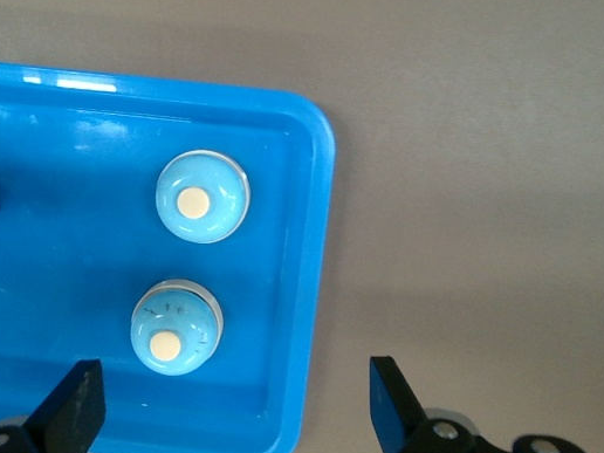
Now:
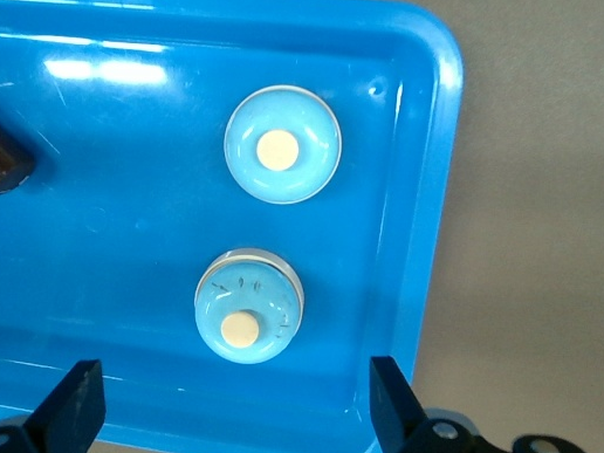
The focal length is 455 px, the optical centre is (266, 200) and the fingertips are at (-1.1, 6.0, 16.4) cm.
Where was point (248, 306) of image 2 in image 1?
[172, 327]
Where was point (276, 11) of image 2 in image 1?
[193, 96]
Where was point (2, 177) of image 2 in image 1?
out of view
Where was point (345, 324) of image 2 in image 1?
[257, 340]
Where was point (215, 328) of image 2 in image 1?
[146, 345]
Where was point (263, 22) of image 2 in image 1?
[184, 104]
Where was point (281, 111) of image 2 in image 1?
[196, 173]
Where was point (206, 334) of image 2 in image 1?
[139, 350]
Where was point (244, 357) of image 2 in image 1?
[169, 369]
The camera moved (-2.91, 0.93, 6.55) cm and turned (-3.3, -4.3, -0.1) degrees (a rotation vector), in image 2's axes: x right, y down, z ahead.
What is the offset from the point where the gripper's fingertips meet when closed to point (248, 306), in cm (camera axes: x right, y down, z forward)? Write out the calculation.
Same point in image 1: (172, 327)
Lens distortion: small
With the camera's turn undone = (172, 327) rotated by (3.3, 4.3, 0.1) degrees = (208, 298)
Shift in x = 208 - 248 = -40 px
Pixels from centre = 208 - 266 = -58 px
Depth = (focal length × move right - pixels from centre × move ahead) / shift = (455 × (-2.91) - (-58) × 6.55) / (-40) = (-1324.05 - (-379.9)) / (-40) = -944.15 / (-40) = 23.6 cm
Right of the camera = (x - centre x) × depth / focal length = (248 - 266) × 23.6 / 455 = -0.9 cm
Down from the camera = (y - centre y) × depth / focal length = (306 - 200) × 23.6 / 455 = 5.5 cm
From the fingertips = (right, down, depth) - fingertips = (-0.9, 5.5, 23.6) - (-1.1, 6.0, 16.4) = (0.2, -0.5, 7.2) cm
Would closing now pinch that exact spot? no
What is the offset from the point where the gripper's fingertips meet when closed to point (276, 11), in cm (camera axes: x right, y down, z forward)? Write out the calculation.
Same point in image 1: (193, 96)
Lens distortion: small
With the camera's turn undone = (193, 96) rotated by (3.3, 4.3, 0.1) degrees = (227, 69)
Shift in y = 69 - 11 = 58 px
Pixels from centre = 69 - 200 = -131 px
Depth = (focal length × move down - pixels from centre × move ahead) / shift = (455 × 0.93 - (-131) × 6.55) / 58 = (423.15 - (-858.05)) / 58 = 1281.2 / 58 = 22.1 cm
Right of the camera = (x - centre x) × depth / focal length = (276 - 266) × 22.1 / 455 = 0.5 cm
Down from the camera = (y - centre y) × depth / focal length = (11 - 200) × 22.1 / 455 = -9.2 cm
From the fingertips = (right, down, depth) - fingertips = (0.5, -9.2, 22.1) - (-1.1, 6.0, 16.4) = (1.6, -15.2, 5.7) cm
Would closing now pinch that exact spot? no
